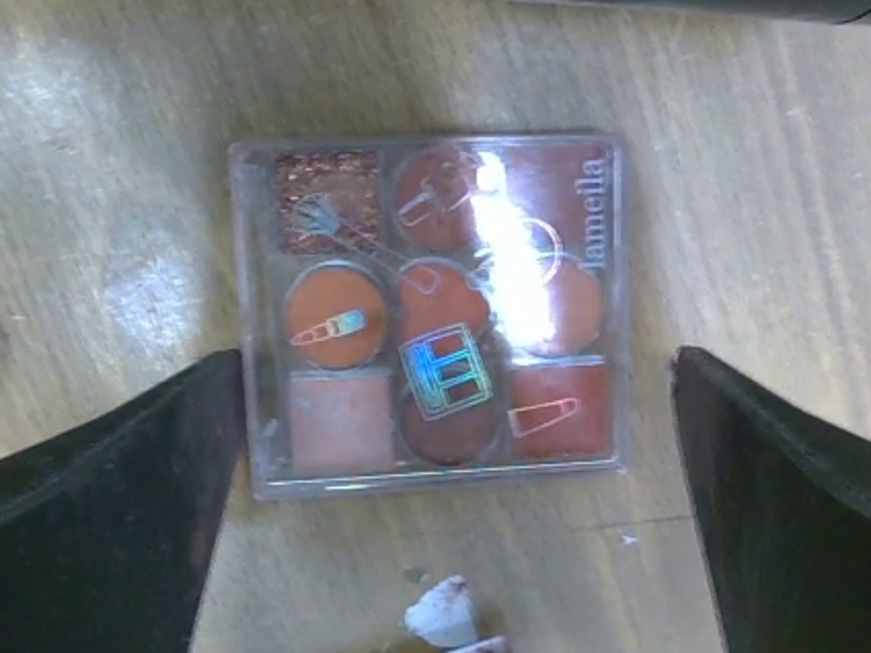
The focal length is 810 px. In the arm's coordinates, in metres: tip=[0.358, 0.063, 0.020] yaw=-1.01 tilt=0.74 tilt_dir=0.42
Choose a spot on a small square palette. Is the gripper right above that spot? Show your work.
Small square palette: at (434, 309)
Spot straight below the gripper: (451, 358)
Gap right in the picture ≈ -0.003 m
Gap up in the picture ≈ 0.010 m
Picture right, in the arm's axes = (cos(yaw), sin(yaw)) = (cos(-1.01), sin(-1.01)) = (0.532, -0.847)
Picture up, in the arm's axes = (-sin(yaw), cos(yaw)) = (0.847, 0.532)
Move = gap right · picture right + gap up · picture up = -0.003 · (0.532, -0.847) + 0.010 · (0.847, 0.532) = (0.007, 0.008) m
Goal = tip + move = (0.358, 0.063) + (0.007, 0.008) = (0.365, 0.071) m
Distance to move = √(0.007² + 0.008²) = 0.011 m
Lined up (within 0.02 m)? 0.011 < 0.02, so yes
